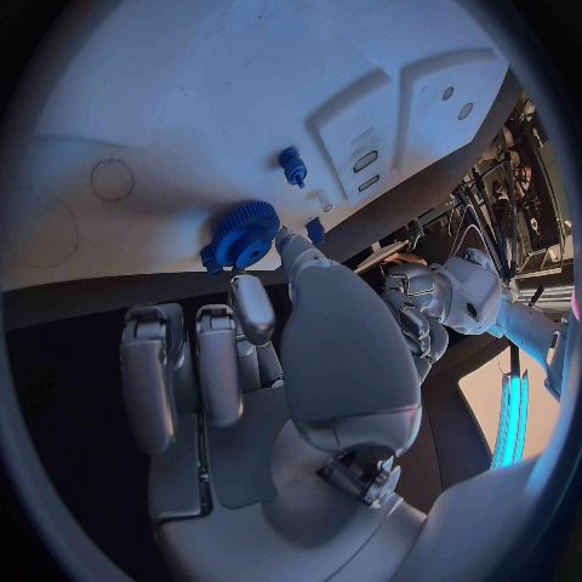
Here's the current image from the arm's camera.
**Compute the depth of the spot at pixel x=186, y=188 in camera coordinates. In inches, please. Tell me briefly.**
3.0 inches from the camera.

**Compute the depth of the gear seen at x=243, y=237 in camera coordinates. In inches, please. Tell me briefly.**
4.7 inches from the camera.

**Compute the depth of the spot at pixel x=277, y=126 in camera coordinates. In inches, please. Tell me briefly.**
2.7 inches from the camera.

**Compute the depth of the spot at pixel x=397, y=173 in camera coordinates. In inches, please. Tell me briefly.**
5.9 inches from the camera.

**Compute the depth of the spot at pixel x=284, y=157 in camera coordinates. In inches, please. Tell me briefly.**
3.5 inches from the camera.

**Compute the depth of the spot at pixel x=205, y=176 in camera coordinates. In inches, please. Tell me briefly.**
3.1 inches from the camera.

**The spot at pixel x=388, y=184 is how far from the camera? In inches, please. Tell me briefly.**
I'd say 6.7 inches.

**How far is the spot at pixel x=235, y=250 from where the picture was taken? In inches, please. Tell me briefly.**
The camera is 4.9 inches from the spot at pixel x=235, y=250.

